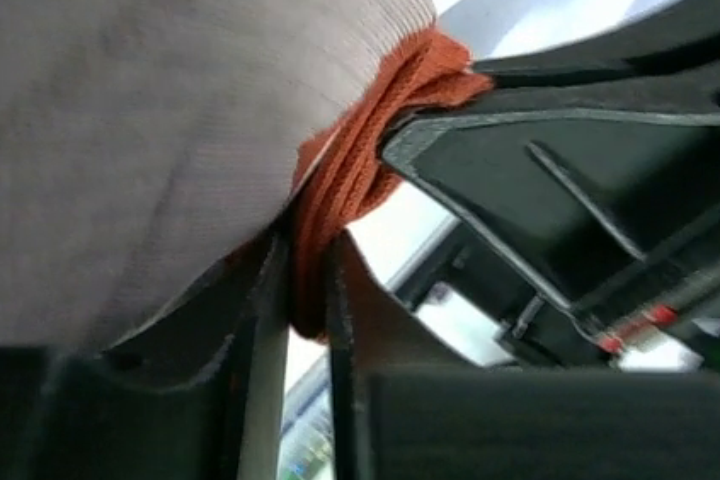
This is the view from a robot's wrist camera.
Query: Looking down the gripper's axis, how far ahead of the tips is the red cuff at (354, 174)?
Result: 0.6 cm
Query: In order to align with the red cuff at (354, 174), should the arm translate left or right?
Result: Right
